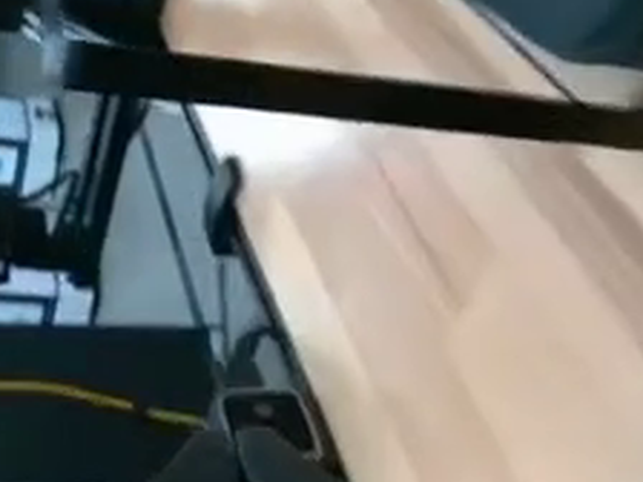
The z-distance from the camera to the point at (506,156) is 348 mm.
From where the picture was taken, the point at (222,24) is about 627 mm away.
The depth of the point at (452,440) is 360 mm.
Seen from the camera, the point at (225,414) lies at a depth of 433 mm.
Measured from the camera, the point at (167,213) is 720 mm away.
